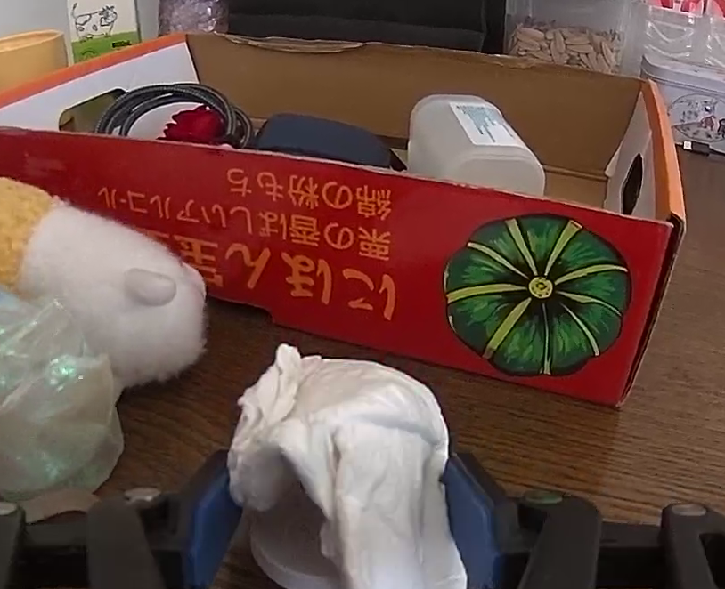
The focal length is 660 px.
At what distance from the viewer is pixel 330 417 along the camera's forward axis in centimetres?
11.3

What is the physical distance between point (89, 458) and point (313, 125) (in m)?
0.216

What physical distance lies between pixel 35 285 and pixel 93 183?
69mm

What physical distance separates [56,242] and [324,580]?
0.439 feet

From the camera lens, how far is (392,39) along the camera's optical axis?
22.17 inches

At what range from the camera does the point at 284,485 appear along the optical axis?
4.59 inches

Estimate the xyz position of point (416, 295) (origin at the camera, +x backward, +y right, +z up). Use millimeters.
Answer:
(-218, 18, 0)

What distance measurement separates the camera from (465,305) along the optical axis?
21.3 cm

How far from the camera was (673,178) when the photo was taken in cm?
20.5

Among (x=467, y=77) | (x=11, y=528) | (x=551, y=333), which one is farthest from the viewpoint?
(x=467, y=77)

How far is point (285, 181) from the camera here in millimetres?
213

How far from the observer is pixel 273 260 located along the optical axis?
233 mm

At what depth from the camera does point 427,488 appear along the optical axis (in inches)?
4.58

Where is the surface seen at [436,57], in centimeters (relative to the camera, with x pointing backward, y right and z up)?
(-39.6, 4.7, 14.9)

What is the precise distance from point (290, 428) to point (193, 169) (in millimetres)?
138

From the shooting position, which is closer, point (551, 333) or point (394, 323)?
point (551, 333)

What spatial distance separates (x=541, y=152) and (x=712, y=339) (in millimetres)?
187

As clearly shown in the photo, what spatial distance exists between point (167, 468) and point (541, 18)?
18.72 inches

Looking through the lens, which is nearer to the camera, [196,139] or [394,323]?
[394,323]

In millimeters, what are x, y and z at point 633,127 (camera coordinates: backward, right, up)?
(-340, 151, 94)

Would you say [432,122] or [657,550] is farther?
[432,122]

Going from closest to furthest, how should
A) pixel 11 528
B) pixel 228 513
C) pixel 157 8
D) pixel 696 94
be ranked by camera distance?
pixel 11 528 → pixel 228 513 → pixel 696 94 → pixel 157 8

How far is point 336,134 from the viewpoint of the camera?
1.073 feet
